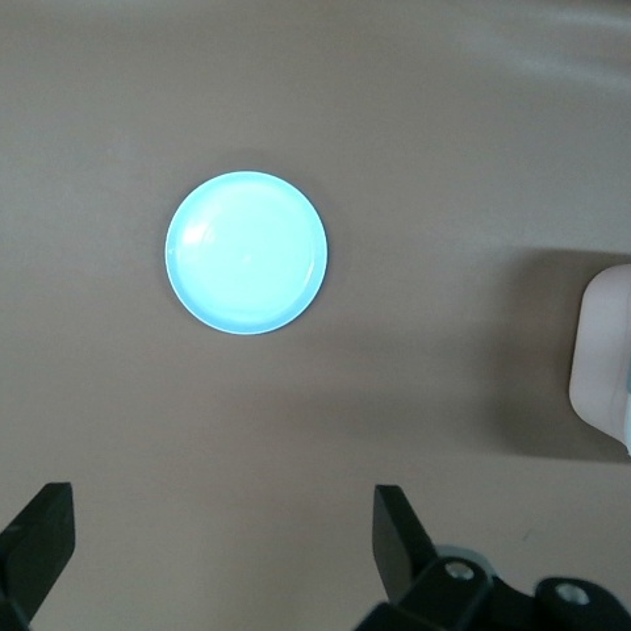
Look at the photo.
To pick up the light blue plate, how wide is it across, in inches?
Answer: About 7.3 inches across.
